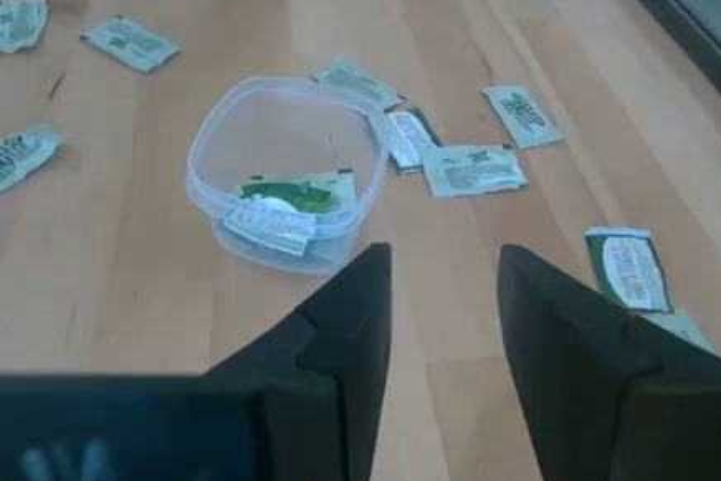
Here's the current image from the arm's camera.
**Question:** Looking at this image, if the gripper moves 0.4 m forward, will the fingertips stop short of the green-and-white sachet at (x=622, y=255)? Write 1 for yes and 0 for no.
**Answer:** 0

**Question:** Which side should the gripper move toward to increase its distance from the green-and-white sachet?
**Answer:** Left.

